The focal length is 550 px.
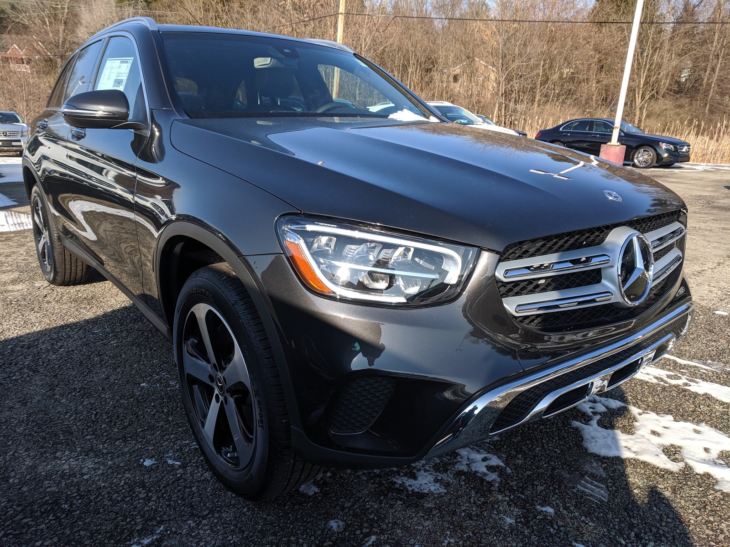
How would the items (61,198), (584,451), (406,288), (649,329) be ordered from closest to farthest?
(406,288)
(649,329)
(584,451)
(61,198)

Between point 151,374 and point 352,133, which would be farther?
point 151,374

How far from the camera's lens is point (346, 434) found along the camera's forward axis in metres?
1.55

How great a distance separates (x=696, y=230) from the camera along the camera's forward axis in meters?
6.61

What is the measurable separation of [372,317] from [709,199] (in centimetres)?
976

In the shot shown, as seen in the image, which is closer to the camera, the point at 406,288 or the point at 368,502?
the point at 406,288

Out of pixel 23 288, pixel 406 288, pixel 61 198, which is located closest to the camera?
pixel 406 288

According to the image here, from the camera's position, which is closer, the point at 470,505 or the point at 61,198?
the point at 470,505

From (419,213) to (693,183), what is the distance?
1207 centimetres

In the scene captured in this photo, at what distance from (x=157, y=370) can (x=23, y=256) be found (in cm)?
310

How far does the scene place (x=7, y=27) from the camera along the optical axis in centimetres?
4044

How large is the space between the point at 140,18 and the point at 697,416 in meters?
3.45

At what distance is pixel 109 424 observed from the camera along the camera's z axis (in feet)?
7.79

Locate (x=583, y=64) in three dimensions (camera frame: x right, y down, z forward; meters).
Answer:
(12.32, -11.80, 31.16)

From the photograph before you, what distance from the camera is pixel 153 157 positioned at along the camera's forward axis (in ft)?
7.26

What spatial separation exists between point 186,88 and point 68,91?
1884mm

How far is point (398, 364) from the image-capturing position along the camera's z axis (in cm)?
146

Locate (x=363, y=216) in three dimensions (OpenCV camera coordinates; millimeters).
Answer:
(-3, -157, 1529)

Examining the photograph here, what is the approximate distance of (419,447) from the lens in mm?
1521

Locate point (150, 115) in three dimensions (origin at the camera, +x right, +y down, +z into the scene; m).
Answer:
(-0.91, -0.67, 2.34)

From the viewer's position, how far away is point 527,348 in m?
1.56

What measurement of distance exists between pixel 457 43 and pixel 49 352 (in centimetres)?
2894

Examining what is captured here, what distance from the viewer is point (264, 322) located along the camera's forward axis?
160 centimetres
